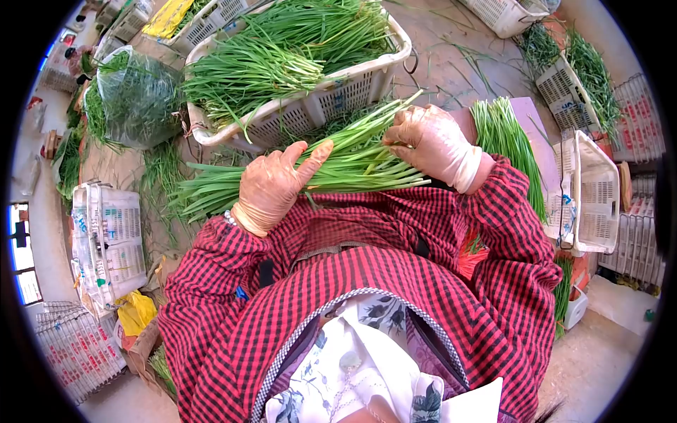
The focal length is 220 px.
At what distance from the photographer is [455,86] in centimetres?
77.2

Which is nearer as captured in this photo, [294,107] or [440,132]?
[440,132]

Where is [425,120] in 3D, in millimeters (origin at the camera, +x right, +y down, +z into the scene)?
(105, -106, 240)

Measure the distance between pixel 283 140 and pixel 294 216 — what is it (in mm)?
375

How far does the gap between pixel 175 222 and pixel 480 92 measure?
1.629m

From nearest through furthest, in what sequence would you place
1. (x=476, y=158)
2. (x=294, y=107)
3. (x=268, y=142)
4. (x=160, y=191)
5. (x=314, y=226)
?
(x=476, y=158), (x=314, y=226), (x=294, y=107), (x=268, y=142), (x=160, y=191)

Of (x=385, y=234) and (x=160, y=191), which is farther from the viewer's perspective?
(x=160, y=191)

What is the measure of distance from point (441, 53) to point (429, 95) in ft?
0.884

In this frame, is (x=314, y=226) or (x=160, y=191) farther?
(x=160, y=191)

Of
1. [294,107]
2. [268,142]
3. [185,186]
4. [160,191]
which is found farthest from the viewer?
[160,191]

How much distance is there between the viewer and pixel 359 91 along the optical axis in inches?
24.61

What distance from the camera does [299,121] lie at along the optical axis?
667 millimetres

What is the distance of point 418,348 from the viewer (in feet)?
0.498

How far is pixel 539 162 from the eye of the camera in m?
0.474

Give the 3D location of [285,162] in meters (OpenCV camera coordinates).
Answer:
(-0.074, -0.058, 0.278)

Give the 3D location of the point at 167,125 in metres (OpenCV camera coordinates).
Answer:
(-0.834, -0.393, 0.739)

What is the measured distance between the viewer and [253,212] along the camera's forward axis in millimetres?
288

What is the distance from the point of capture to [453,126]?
0.786 ft

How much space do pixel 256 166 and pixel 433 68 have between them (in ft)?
3.073

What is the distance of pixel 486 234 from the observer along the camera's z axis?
0.858 feet

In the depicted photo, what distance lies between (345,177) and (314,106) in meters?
0.408

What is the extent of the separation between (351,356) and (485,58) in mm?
1308

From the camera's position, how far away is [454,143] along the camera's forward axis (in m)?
0.230
